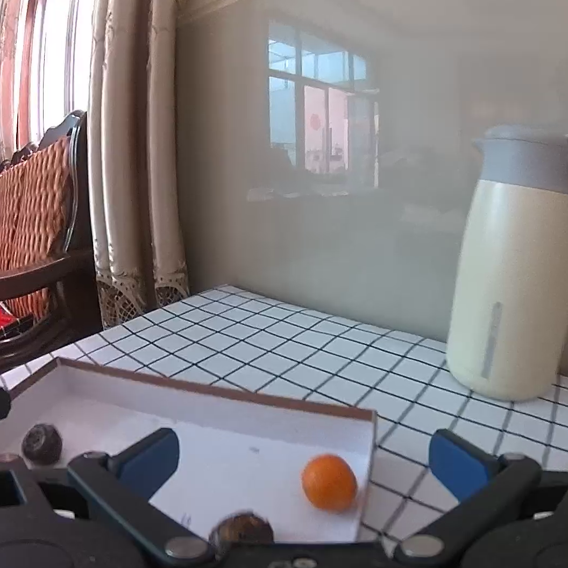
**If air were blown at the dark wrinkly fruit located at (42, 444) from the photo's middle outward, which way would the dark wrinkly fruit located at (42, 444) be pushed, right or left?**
Left.

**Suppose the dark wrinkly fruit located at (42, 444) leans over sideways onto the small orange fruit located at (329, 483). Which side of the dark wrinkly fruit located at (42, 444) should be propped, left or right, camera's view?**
Right.

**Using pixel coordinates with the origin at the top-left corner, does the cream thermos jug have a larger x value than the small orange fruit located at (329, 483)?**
Yes.

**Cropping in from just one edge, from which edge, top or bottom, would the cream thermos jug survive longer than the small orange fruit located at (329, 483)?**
Bottom.

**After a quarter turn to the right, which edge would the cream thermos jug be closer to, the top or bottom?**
Bottom.

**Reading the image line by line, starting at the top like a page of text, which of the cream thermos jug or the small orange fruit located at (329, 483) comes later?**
The small orange fruit.

